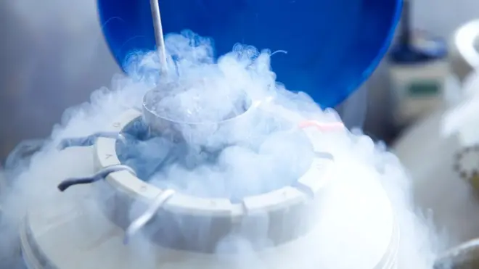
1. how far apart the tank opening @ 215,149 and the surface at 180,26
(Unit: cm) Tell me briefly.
I'd say 24.1 cm.
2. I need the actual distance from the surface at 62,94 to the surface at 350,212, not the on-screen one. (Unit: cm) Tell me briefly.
I get 55.2 cm.
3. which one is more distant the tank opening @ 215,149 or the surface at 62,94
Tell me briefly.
The surface at 62,94 is the more distant one.
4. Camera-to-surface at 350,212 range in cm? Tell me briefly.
Estimated at 97.8 cm.
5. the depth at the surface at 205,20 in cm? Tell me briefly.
Approximately 118.4 cm.
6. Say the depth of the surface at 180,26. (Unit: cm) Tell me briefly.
The surface at 180,26 sits about 118.1 cm away.
